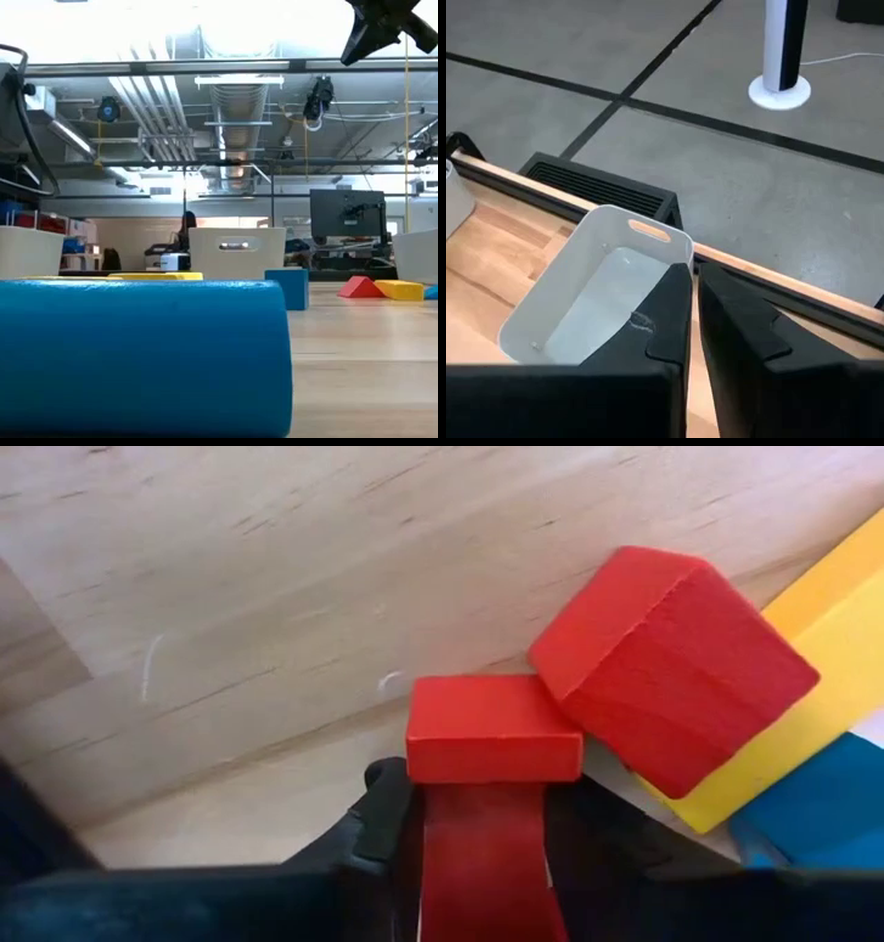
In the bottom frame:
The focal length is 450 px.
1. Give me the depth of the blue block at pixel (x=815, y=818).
0.088 meters
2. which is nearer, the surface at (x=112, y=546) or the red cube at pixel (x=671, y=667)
the red cube at pixel (x=671, y=667)
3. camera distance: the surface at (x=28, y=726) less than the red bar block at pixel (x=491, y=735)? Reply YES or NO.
NO
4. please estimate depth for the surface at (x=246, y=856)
0.119 meters
